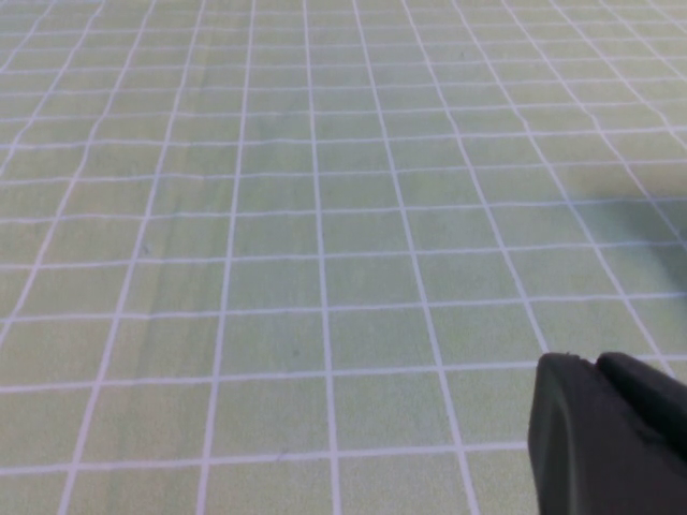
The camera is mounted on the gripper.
Can you tell if the spot at <485, 229> is more than 0.2 m away from the camera?
Yep
What's the depth to the spot at <55, 255>? (in m) Tell me briefly.
Roughly 0.338 m.
camera to the spot at <291, 208> distance pls
(in m) Tell me briefly.
Close to 0.370 m.
